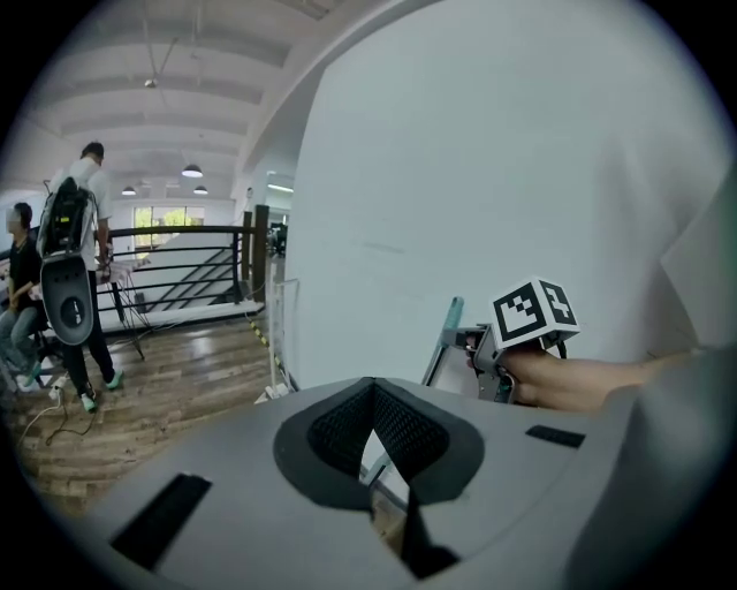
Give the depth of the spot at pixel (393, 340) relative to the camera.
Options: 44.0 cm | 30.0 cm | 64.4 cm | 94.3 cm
44.0 cm

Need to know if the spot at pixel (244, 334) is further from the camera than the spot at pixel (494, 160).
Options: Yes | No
Yes

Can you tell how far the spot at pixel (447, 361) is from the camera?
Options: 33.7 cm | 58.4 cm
33.7 cm

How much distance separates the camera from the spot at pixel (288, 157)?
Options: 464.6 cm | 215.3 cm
215.3 cm

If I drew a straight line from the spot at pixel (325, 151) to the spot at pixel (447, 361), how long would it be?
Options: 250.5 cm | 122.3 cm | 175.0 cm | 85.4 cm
85.4 cm

